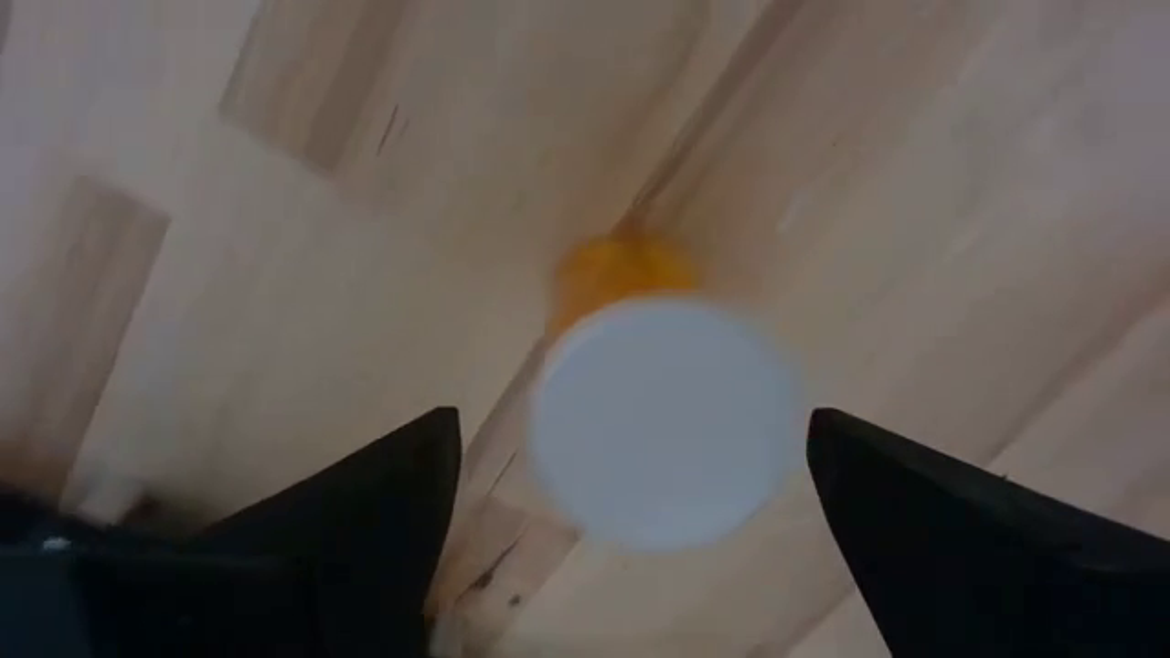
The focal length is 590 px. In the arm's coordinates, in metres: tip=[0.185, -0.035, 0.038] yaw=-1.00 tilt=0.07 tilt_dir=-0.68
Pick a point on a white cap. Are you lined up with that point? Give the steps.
White cap: at (664, 432)
Spot straight below the gripper: (643, 438)
Offset right in the image ≈ 0.001 m
Offset up in the image ≈ 0.008 m
Image right, in the arm's axes = (cos(yaw), sin(yaw)) = (cos(-1.00), sin(-1.00)) = (0.540, -0.841)
Image up, in the arm's axes = (-sin(yaw), cos(yaw)) = (0.841, 0.540)
Move = offset right × image right + offset up × image up = 0.001 × (0.540, -0.841) + 0.008 × (0.841, 0.540) = (0.007, 0.003) m
New position = tip + move = (0.185, -0.035) + (0.007, 0.003) = (0.192, -0.032) m
Distance to move = √(0.007² + 0.003²) = 0.008 m
Lined up (within 0.02 m)? 0.008 < 0.02, so yes
